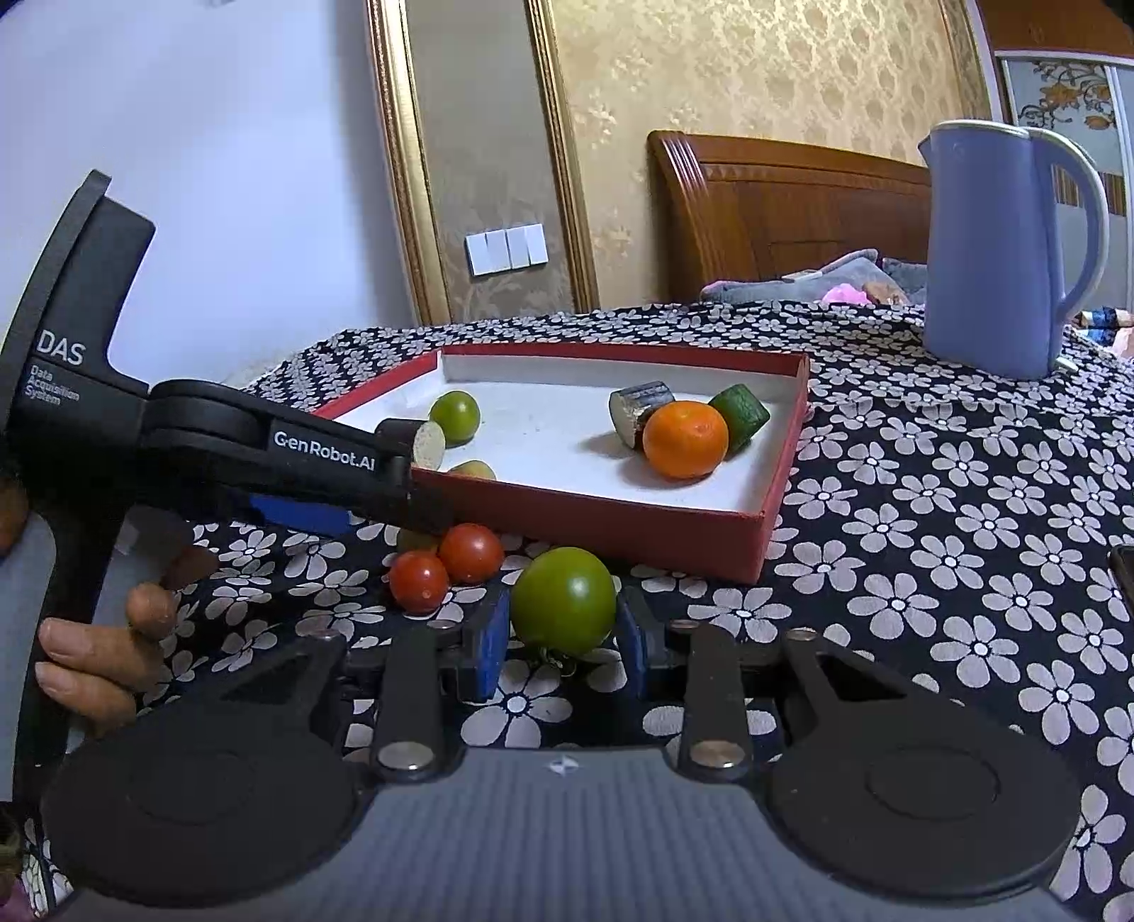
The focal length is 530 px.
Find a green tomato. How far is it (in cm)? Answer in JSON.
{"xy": [564, 600], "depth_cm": 13.5}
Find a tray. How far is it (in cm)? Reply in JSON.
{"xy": [773, 497], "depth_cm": 19.3}
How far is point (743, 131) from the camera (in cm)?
123.3
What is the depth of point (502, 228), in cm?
106.2
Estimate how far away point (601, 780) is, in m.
0.053
